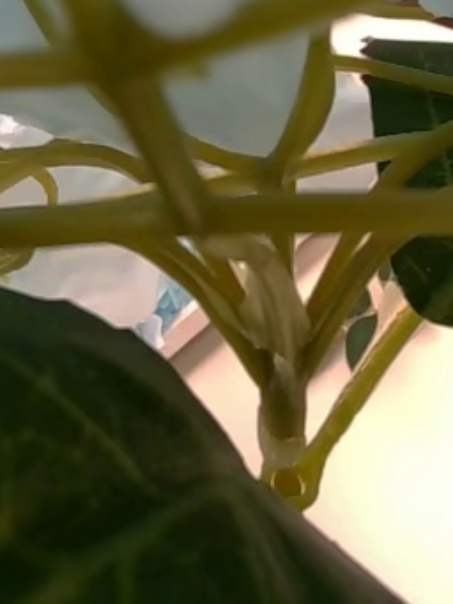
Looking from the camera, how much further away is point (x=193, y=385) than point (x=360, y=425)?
about 13.8 cm
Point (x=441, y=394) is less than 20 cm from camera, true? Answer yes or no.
no
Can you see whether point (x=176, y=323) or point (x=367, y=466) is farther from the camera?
point (x=176, y=323)
